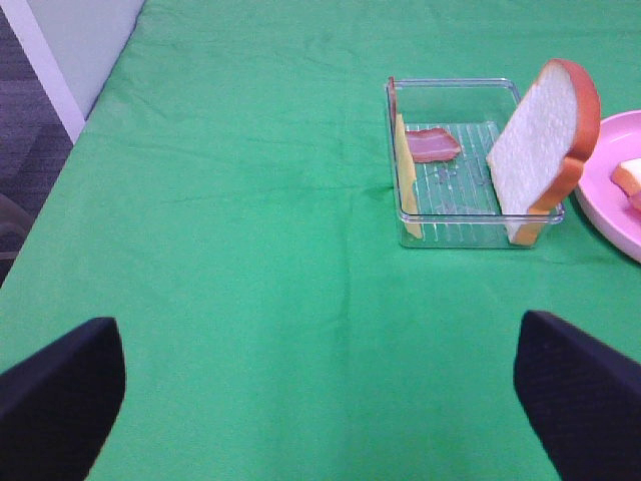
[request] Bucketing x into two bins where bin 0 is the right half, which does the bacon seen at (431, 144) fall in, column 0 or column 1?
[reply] column 0
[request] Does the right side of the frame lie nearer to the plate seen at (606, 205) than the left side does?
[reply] yes
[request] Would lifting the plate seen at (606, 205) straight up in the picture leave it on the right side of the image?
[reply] yes
